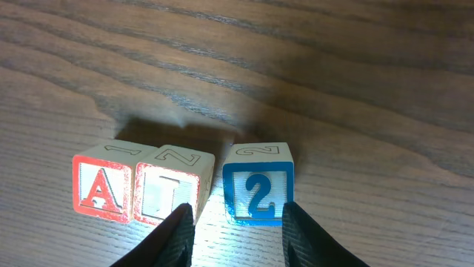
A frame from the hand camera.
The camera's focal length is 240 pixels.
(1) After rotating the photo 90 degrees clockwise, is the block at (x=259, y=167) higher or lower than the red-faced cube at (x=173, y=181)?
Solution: lower
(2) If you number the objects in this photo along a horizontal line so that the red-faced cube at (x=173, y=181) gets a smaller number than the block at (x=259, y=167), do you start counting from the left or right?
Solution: left
